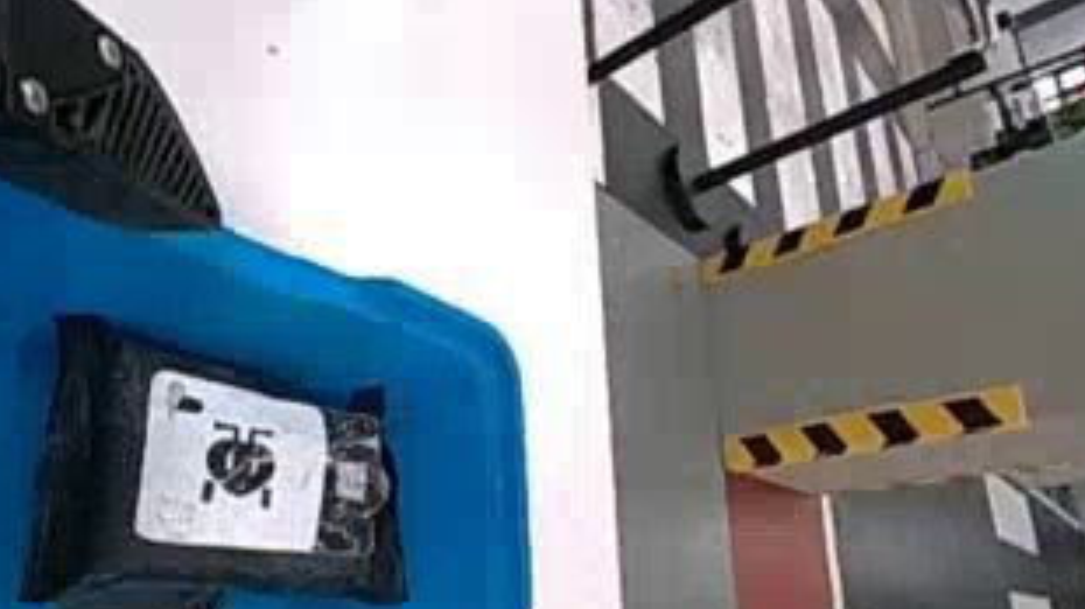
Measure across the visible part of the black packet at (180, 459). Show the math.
True size ≈ 12.6 cm
Opposite edges: (45, 458), (391, 461)
Size in pixels = sqrt((391 - 45)^2 + (461 - 458)^2) = 346 px
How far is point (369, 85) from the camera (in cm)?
40.4
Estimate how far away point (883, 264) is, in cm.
214.5
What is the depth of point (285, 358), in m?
0.291
